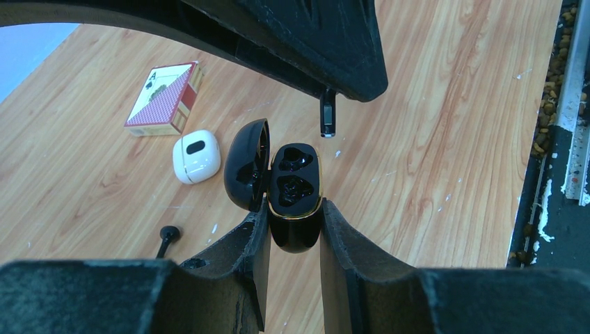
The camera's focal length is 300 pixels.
viewer distance to the surface at x=328, y=202	5.5 inches
the surface at x=307, y=264 camera depth	8.8 inches
farther one between the surface at x=541, y=266 and the surface at x=137, y=249	the surface at x=137, y=249
relative depth the surface at x=194, y=16 wrt the surface at x=396, y=271	1.0 inches
distance from camera to the surface at x=220, y=60	14.7 inches
